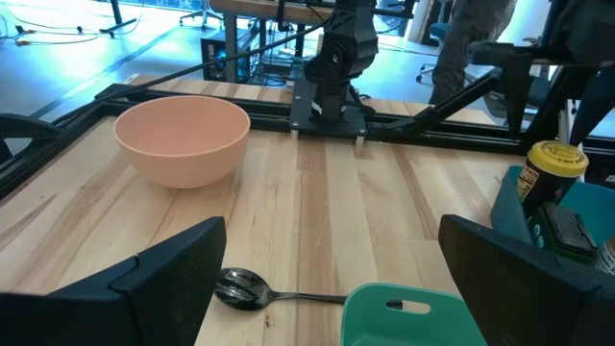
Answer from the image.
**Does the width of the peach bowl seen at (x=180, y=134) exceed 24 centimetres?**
nope

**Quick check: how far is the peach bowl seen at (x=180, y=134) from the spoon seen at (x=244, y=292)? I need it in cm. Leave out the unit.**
25.1

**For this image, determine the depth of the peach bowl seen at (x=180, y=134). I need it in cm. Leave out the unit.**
41.7

